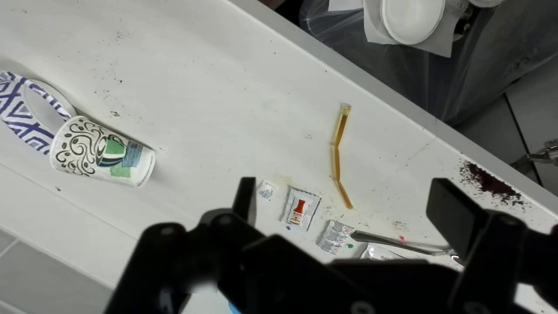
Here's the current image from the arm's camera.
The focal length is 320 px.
How far away does the paper cup at [103, 153] sit from the point where this was shot? Measure in inches. Tell me briefly.
Roughly 17.9 inches from the viewpoint.
Can I get the width of the paper cup at [103, 153]? Measure in inches. Tell me briefly.
Maybe 3.0 inches.
The bent brown strip at [336, 161] and the sauce packet at [300, 210]: which is further from the camera? Tell me briefly.
I think the sauce packet.
Based on this photo, what's the distance between the sauce packet at [300, 210] and the bent brown strip at [336, 161]? Measure in inches. Tell me briefly.
I'd say 4.4 inches.
